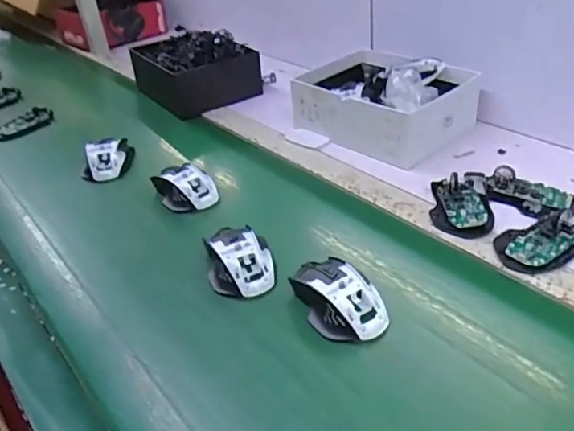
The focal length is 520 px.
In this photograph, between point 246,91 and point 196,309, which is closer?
point 196,309

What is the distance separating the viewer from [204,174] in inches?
29.16

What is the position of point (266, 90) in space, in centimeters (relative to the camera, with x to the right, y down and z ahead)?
(-4.1, -24.9, 104.0)

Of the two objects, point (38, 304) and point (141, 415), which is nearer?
point (141, 415)

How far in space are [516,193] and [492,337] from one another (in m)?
0.243

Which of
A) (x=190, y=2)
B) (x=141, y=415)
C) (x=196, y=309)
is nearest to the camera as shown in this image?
(x=141, y=415)

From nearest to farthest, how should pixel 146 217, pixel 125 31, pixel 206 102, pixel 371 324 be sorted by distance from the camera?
pixel 371 324, pixel 146 217, pixel 206 102, pixel 125 31

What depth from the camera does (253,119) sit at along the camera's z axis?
3.064 ft

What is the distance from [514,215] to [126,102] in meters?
1.109

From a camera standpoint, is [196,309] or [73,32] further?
[73,32]

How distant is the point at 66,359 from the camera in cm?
52.7

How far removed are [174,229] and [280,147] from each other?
24.3cm

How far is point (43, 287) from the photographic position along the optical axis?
24.26 inches

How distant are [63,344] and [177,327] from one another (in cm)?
12.1

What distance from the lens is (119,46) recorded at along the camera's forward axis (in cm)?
138.5

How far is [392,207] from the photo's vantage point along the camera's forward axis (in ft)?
2.208

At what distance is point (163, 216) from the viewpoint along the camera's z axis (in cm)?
71.1

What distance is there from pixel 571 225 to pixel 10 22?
170.0 cm

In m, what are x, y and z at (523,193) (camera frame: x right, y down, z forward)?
(0.297, -0.028, 0.655)

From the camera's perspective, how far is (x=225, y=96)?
3.217 feet

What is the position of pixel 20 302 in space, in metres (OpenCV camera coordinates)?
(-0.297, 0.097, 0.584)

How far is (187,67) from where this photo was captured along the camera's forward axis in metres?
0.946

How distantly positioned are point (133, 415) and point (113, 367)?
2.69 inches
